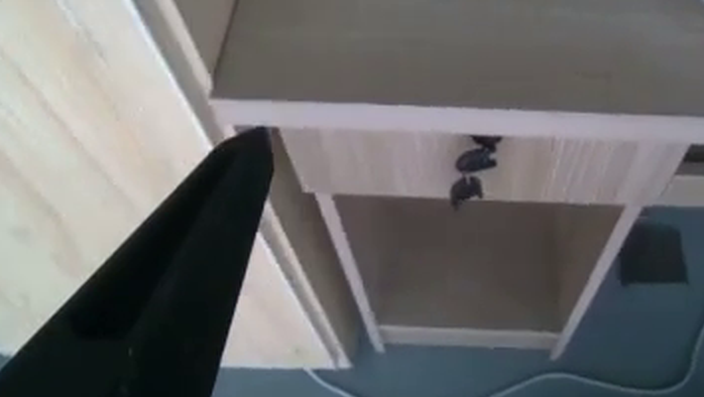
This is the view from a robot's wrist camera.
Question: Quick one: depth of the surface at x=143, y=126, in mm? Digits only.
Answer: 454

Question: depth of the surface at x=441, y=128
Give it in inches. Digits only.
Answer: 16.6

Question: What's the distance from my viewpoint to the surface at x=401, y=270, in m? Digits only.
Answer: 0.974

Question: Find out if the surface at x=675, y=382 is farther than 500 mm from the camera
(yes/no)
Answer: yes

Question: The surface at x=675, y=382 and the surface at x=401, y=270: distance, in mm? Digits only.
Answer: 473

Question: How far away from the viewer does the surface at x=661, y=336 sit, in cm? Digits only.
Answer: 102.2

